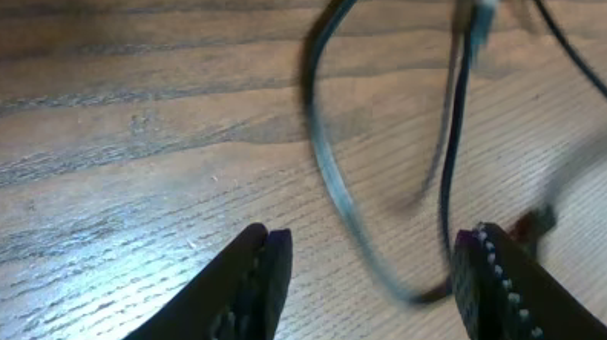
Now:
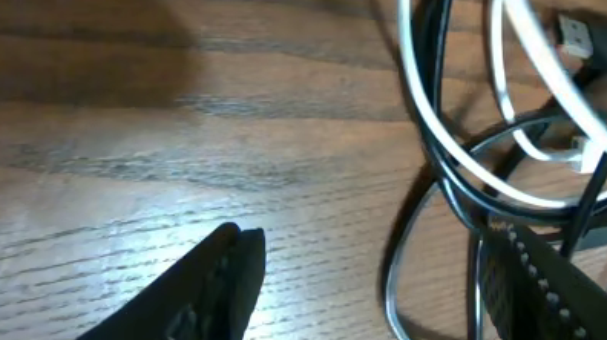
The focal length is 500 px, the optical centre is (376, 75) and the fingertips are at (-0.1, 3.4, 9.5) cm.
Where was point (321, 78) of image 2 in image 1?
[107, 122]
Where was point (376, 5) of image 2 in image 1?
[150, 36]
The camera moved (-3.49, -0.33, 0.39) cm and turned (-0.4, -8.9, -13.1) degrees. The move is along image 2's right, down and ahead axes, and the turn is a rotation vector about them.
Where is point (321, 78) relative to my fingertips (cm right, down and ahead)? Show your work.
Match in image 1: (107, 122)
Lens distortion: small
With the camera's turn undone = (107, 122) rotated by (0.4, 8.9, 13.1) degrees = (197, 66)
Disparity in x = 197 − 321 = -124 px
Pixels from centre = 197 − 376 = -179 px
Depth = (focal length × move right − pixels from centre × move ahead) ÷ disparity = (500 × (-3.49) − (-179) × 0.39) ÷ (-124) = (-1745 − (-69.81)) ÷ (-124) = -1675.19 ÷ (-124) = 13.5 cm
Right of the camera = (x − centre x) × depth ÷ focal length = (321 − 376) × 13.5 ÷ 500 = -1.5 cm
Down from the camera = (y − centre y) × depth ÷ focal length = (78 − 75) × 13.5 ÷ 500 = 0.1 cm
From the fingertips = (right, down, depth) − fingertips = (-1.5, 0.1, 13.5) − (-0.1, 3.4, 9.5) = (-1.4, -3.3, 4.0) cm
Between the fingers? no
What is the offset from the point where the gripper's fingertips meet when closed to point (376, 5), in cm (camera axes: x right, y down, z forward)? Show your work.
Match in image 1: (150, 36)
Lens distortion: small
With the camera's turn undone = (150, 36) rotated by (0.4, 8.9, 13.1) degrees = (251, -4)
Disparity in x = 251 − 376 = -125 px
Pixels from centre = 251 − 376 = -125 px
Depth = (focal length × move right − pixels from centre × move ahead) ÷ disparity = (500 × (-3.49) − (-125) × 0.39) ÷ (-125) = (-1745 − (-48.75)) ÷ (-125) = -1696.25 ÷ (-125) = 13.6 cm
Right of the camera = (x − centre x) × depth ÷ focal length = (376 − 376) × 13.6 ÷ 500 = 0.0 cm
Down from the camera = (y − centre y) × depth ÷ focal length = (5 − 75) × 13.6 ÷ 500 = -1.9 cm
From the fingertips = (right, down, depth) − fingertips = (0.0, -1.9, 13.6) − (-0.1, 3.4, 9.5) = (0.1, -5.3, 4.1) cm
Between the fingers? no
